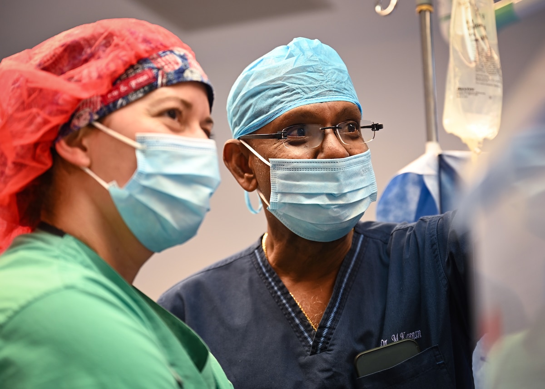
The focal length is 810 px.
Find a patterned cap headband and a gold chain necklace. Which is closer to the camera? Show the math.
Patterned cap headband: pixel (138, 86), depth ≈ 76.4 cm
Gold chain necklace: pixel (297, 302), depth ≈ 99.7 cm
Comparison: 76.4 < 99.7
Answer: patterned cap headband
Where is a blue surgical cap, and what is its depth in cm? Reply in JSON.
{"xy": [288, 84], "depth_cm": 99.8}
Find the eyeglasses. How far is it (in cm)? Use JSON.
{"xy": [317, 133], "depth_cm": 99.1}
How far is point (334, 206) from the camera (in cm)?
96.2
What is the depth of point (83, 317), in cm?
66.1
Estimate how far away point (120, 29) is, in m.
0.77
